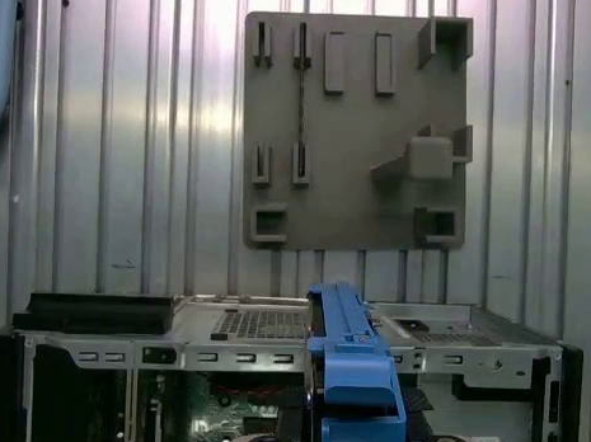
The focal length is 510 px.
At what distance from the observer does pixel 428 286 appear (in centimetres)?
47.8

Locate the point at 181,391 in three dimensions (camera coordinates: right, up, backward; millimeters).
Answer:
(-99, -148, -441)

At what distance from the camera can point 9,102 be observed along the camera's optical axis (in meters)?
0.463

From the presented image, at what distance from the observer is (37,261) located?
0.467 metres

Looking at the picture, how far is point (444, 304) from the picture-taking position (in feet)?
1.559

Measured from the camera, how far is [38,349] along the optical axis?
0.984 feet

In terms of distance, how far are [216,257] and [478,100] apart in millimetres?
291

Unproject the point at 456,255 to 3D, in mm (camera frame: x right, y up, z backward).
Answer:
(155, -34, -478)

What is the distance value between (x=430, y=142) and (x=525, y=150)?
0.679 feet

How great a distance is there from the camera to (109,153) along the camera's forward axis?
46.7 cm

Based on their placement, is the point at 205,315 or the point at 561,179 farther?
the point at 561,179

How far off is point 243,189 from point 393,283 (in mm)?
166

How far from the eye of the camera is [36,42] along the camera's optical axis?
46.3 cm

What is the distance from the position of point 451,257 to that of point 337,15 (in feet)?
0.823

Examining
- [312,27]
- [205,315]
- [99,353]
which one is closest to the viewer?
[99,353]

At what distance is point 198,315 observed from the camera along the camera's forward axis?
375mm

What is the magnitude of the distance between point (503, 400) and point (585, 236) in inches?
9.75

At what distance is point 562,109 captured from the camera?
48.1cm

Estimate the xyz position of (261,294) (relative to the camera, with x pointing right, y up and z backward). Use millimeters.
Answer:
(-32, -68, -473)

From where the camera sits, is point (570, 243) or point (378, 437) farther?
point (570, 243)

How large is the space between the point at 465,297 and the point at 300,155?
210mm

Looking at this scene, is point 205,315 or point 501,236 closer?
point 205,315

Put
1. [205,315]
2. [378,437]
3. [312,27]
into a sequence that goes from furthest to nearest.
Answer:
[312,27]
[205,315]
[378,437]
